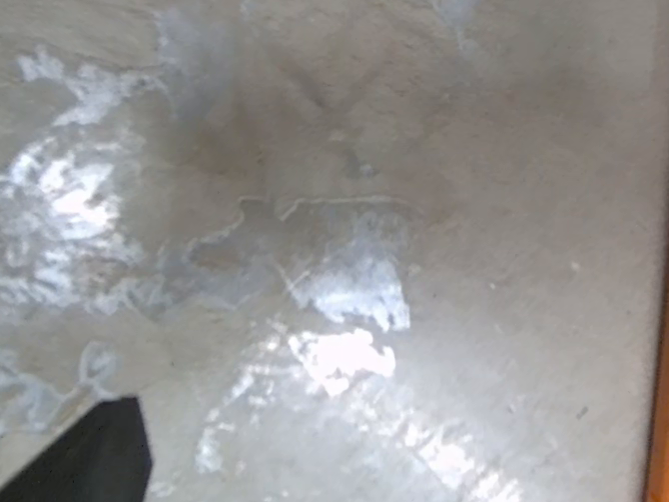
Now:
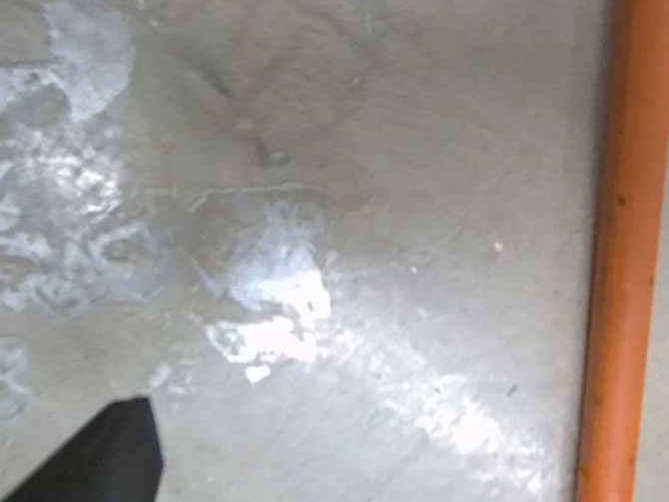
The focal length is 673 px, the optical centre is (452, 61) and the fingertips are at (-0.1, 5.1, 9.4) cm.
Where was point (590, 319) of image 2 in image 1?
[662, 342]
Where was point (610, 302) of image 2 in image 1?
out of view
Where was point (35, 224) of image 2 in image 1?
[132, 228]
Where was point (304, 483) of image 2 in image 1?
[375, 501]
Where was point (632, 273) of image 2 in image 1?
out of view
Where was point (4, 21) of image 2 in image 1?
[116, 27]
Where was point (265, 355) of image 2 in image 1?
[344, 368]
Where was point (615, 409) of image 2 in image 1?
out of view
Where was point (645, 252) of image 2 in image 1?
out of view
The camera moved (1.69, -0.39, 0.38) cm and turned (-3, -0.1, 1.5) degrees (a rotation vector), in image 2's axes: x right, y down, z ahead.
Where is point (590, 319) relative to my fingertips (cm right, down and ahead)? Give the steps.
Match in image 1: (662, 342)
Lens distortion: small
Without the rotation = (662, 342) rotated by (3, 0.1, -1.5) degrees = (666, 296)
Shift in x = 666 − 590 = 76 px
Pixels from centre = 666 − 452 = 214 px
Depth = (focal length × move right − pixels from centre × move ahead) / shift = (673 × 1.69 − 214 × 0.38) / 76 = (1137.37 − 81.32) / 76 = 1056.05 / 76 = 13.9 cm
Right of the camera ≈ 2.9 cm
Down from the camera ≈ 5.0 cm
From the fingertips = (right, down, depth) − fingertips = (2.9, 5.0, 13.9) − (-0.1, 5.1, 9.4) = (3.0, -0.1, 4.5) cm
Between the fingers? no
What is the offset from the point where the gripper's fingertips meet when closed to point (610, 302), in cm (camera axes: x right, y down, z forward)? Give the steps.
Match in image 1: out of view, so can't triangulate
Depth by eye ≈ 13.3 cm
Right of the camera ≈ 3.1 cm
Down from the camera ≈ 4.5 cm
From the fingertips = (right, down, depth) − fingertips = (3.1, 4.5, 13.3) − (-0.1, 5.1, 9.4) = (3.2, -0.6, 3.9) cm
Between the fingers? no
